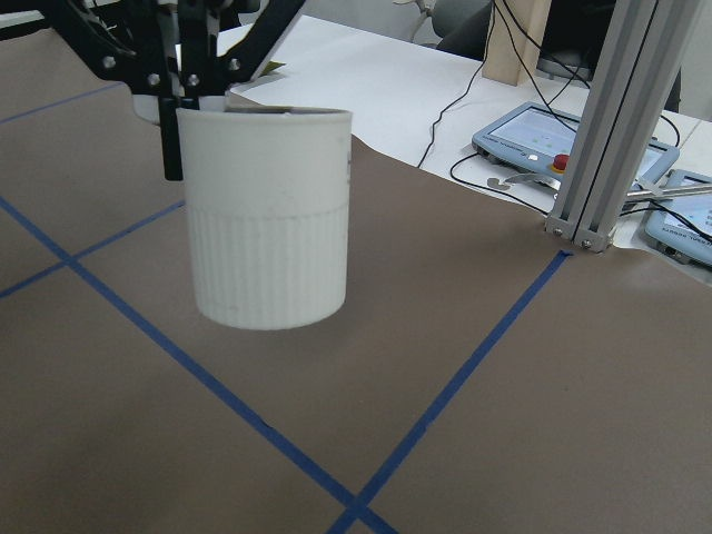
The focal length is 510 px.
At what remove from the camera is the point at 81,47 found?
0.237 metres

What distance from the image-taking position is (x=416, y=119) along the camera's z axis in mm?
1052

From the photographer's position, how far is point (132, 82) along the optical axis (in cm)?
25.1

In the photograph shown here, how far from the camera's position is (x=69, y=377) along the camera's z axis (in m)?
0.431

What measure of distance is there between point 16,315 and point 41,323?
30 millimetres

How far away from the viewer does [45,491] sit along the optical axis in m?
0.357

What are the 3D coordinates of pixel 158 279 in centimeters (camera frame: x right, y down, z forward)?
(-20.3, 1.5, 52.5)

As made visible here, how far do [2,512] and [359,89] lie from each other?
1026 mm

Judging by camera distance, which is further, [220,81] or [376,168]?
[376,168]

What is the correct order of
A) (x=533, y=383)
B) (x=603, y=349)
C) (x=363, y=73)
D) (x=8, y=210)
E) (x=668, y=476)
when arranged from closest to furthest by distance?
1. (x=668, y=476)
2. (x=533, y=383)
3. (x=603, y=349)
4. (x=8, y=210)
5. (x=363, y=73)

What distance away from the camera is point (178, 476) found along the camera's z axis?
0.367 meters

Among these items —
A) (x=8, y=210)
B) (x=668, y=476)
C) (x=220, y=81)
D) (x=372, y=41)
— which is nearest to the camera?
(x=220, y=81)

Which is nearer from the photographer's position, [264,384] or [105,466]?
[105,466]

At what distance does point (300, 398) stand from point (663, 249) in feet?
1.882

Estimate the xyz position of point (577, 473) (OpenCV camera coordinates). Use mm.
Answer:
(159, 150, 370)

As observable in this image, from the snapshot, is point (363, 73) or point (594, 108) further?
point (363, 73)

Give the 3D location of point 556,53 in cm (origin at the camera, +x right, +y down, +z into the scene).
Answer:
(56.0, -59.4, 144.3)

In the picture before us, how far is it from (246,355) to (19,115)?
2.151 ft

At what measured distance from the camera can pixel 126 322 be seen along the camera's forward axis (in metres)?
0.480

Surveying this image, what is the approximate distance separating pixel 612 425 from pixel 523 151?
58.4 cm

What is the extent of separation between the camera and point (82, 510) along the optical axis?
1.140ft

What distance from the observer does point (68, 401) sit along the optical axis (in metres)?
0.414

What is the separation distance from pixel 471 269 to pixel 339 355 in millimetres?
177
